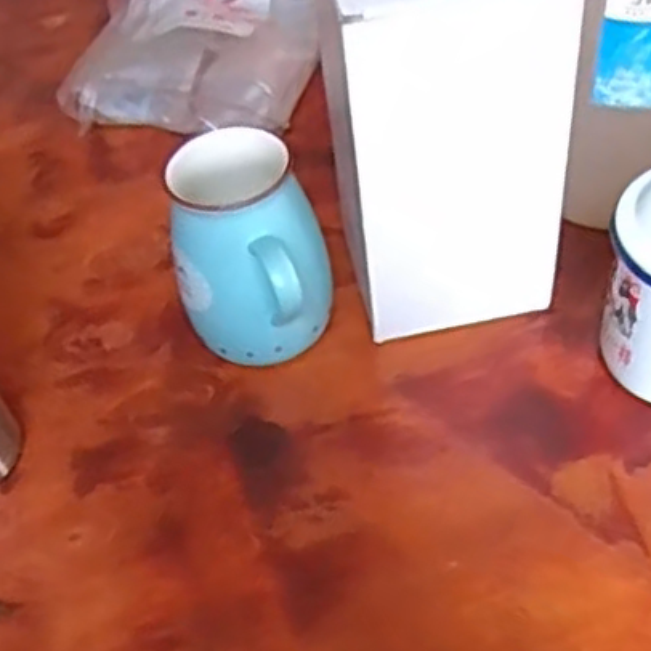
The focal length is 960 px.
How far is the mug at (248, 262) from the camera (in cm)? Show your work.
Edges: (221, 127), (274, 366)
True span ≈ 13.2 cm
Span in the image = sqrt((274 - 221)^2 + (366 - 127)^2) = 245 px
Distance = focal length * true span / span in the image = 960 * 13.2 / 245 = 51.7 cm
